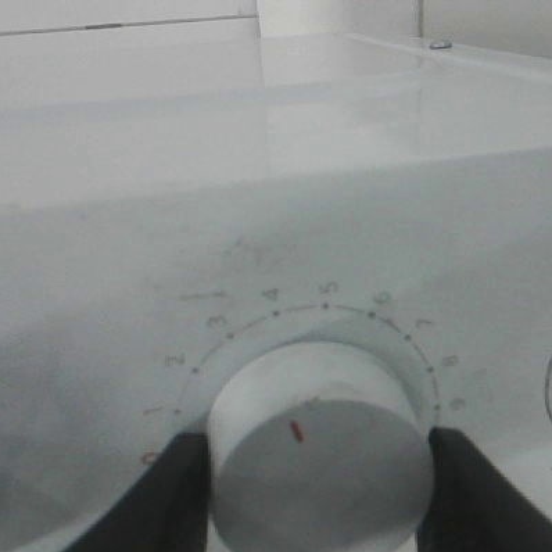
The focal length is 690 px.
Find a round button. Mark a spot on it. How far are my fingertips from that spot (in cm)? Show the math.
Where the fingertips would meet: at (310, 485), depth ≈ 12.0 cm
Round button: at (319, 451), depth ≈ 10.6 cm
Ahead = object depth − fingertip depth = 10.6 − 12.0 = -1.4 cm
Right of the fingertips ≈ 0.1 cm
Down from the fingertips ≈ -0.9 cm
Total distance = √(ahead² + right² + down²) = √((-1.4)² + 0.1² + (-0.9)²) = 1.7 cm
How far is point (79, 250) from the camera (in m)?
0.105
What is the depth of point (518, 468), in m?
0.138
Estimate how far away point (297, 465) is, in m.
0.106
